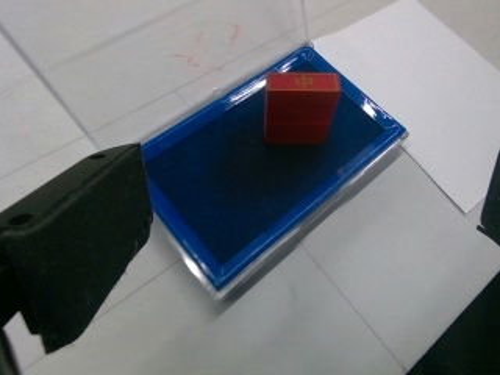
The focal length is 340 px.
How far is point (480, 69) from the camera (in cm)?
23.9
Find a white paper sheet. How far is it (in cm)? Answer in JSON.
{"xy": [467, 113], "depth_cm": 22.0}
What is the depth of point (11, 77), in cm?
20.1
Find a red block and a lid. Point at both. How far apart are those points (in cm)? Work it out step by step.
Red block: at (302, 92), depth ≈ 14.5 cm
Lid: at (136, 60), depth ≈ 16.8 cm
Gap in the image plane ≈ 8.5 cm
Depth gap = 16.8 - 14.5 = 2.3 cm
Straight-line distance = √(gap in the image plane² + depth gap²) = √(8.5² + 2.3²) = 8.8 cm
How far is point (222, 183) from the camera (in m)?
0.169
